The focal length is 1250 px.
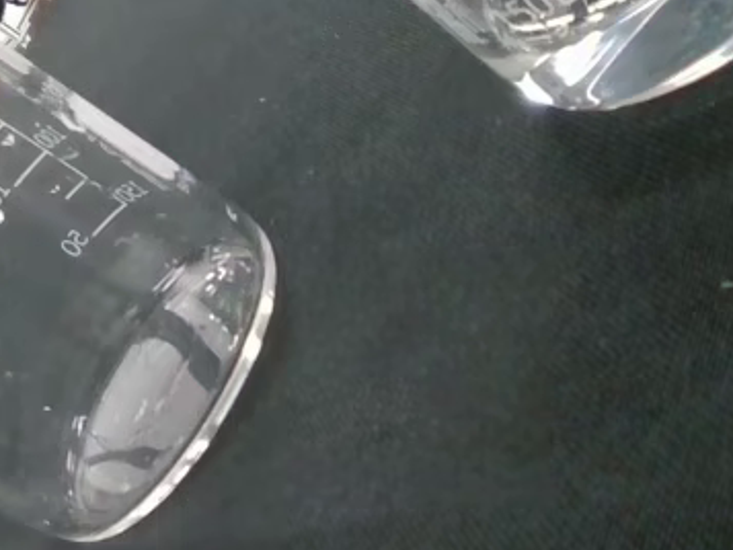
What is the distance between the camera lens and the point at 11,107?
180 mm

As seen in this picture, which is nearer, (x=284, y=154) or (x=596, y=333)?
(x=596, y=333)

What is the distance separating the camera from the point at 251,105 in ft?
0.86

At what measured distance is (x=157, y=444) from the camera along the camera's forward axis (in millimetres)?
185

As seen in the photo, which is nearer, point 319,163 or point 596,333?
point 596,333

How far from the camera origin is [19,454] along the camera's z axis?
0.598ft

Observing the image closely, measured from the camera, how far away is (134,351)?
0.18 metres

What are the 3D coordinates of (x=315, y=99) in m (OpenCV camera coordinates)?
(-0.009, -0.032, 0.232)

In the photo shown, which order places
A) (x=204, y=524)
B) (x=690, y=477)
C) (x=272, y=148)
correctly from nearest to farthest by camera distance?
(x=690, y=477), (x=204, y=524), (x=272, y=148)

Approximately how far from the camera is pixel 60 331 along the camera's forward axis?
180 millimetres

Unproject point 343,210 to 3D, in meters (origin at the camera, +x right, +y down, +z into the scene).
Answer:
(-0.004, -0.010, 0.196)

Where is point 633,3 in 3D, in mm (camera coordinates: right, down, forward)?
(28, -28, 135)

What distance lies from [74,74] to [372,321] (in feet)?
0.94

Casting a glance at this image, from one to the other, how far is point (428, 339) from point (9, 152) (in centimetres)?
6.8

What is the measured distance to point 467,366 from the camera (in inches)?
5.73

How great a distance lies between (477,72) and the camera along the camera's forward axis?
0.19 m

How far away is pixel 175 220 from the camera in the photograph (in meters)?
0.19

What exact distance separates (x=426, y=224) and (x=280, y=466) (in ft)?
0.13

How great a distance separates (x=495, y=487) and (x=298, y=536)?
34 mm

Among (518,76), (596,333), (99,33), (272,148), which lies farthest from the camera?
(99,33)

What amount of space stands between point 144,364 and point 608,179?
0.249 feet

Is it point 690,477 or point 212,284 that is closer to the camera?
point 690,477

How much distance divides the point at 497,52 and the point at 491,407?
0.135 ft
